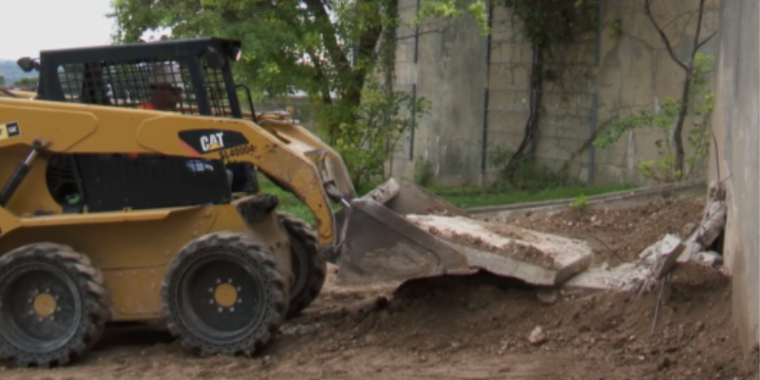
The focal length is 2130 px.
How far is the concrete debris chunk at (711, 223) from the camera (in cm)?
1583.1
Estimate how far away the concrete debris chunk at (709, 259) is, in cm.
1511.2
